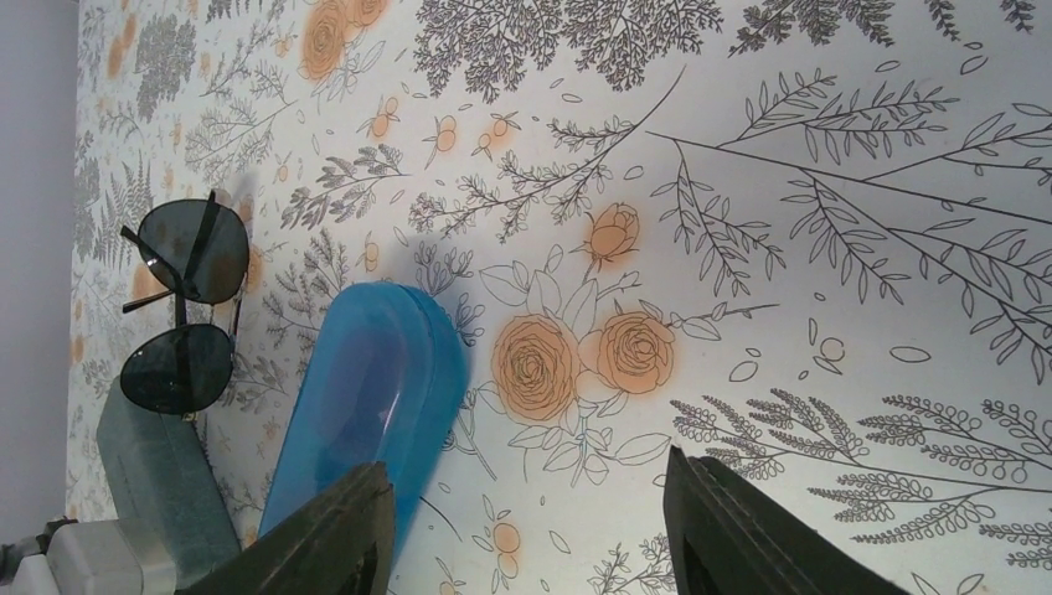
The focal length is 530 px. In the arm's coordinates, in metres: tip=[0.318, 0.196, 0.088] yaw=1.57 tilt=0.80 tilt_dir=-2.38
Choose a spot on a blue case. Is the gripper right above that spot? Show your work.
Blue case: pixel (385, 381)
Going straight down, the gripper lands at: (698, 437)
Error right in the image ~ -0.107 m
Error up in the image ~ 0.016 m
Image right, in the arm's axes = (cos(yaw), sin(yaw)) = (cos(1.57), sin(1.57)) = (0.001, 1.000)
Image up, in the arm's axes = (-sin(yaw), cos(yaw)) = (-1.000, 0.001)
Move = error right * image right + error up * image up = -0.107 * (0.001, 1.000) + 0.016 * (-1.000, 0.001) = (-0.016, -0.107) m
Target = tip + move = (0.318, 0.196) + (-0.016, -0.107) = (0.302, 0.089) m
Length of the move = sqrt((-0.016)**2 + (-0.107)**2) = 0.108 m
Lined up (within 0.02 m)? 0.108 >= 0.02, so no
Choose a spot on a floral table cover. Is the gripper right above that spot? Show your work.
Floral table cover: pixel (702, 195)
Going straight down, the gripper lands at: (698, 437)
Error right in the image ~ 0.006 m
Error up in the image ~ 0.072 m
Image right, in the arm's axes = (cos(yaw), sin(yaw)) = (cos(1.57), sin(1.57)) = (0.001, 1.000)
Image up, in the arm's axes = (-sin(yaw), cos(yaw)) = (-1.000, 0.001)
Move = error right * image right + error up * image up = 0.006 * (0.001, 1.000) + 0.072 * (-1.000, 0.001) = (-0.072, 0.006) m
Target = tip + move = (0.318, 0.196) + (-0.072, 0.006) = (0.246, 0.202) m
Length of the move = sqrt((-0.072)**2 + 0.006**2) = 0.072 m
Lined up (within 0.02 m)? 0.072 >= 0.02, so no
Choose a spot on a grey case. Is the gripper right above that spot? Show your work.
Grey case: pixel (159, 471)
Going straight down, the gripper lands at: (698, 437)
Error right in the image ~ -0.328 m
Error up in the image ~ -0.043 m
Image right, in the arm's axes = (cos(yaw), sin(yaw)) = (cos(1.57), sin(1.57)) = (0.001, 1.000)
Image up, in the arm's axes = (-sin(yaw), cos(yaw)) = (-1.000, 0.001)
Move = error right * image right + error up * image up = -0.328 * (0.001, 1.000) + (-0.043) * (-1.000, 0.001) = (0.043, -0.328) m
Target = tip + move = (0.318, 0.196) + (0.043, -0.328) = (0.361, -0.132) m
Length of the move = sqrt(0.043**2 + (-0.328)**2) = 0.331 m
Lined up (within 0.02 m)? 0.331 >= 0.02, so no
